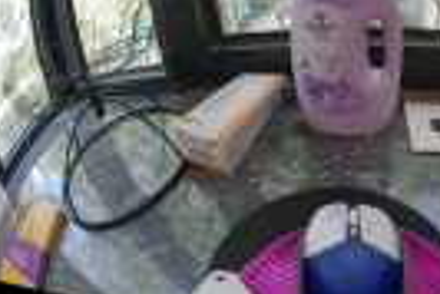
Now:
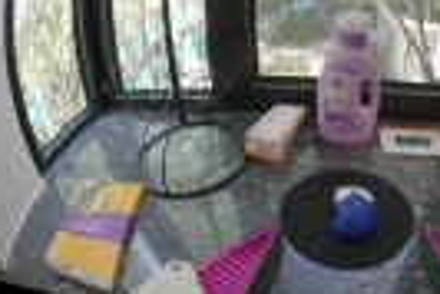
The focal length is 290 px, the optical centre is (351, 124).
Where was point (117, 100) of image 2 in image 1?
[77, 89]
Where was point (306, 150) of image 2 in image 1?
[280, 148]
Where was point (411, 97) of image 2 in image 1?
out of view
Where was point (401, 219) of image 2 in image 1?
out of view
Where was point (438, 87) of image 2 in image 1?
out of view
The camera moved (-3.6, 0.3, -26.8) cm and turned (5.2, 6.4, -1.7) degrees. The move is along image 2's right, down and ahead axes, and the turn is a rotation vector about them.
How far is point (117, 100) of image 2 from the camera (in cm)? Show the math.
Same point in image 1: (77, 89)
Lens distortion: too large to triangulate
Depth by eye ≈ 67.6 cm
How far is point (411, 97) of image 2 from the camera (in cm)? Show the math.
Same point in image 1: out of view, so can't triangulate
Depth by eye ≈ 69.9 cm
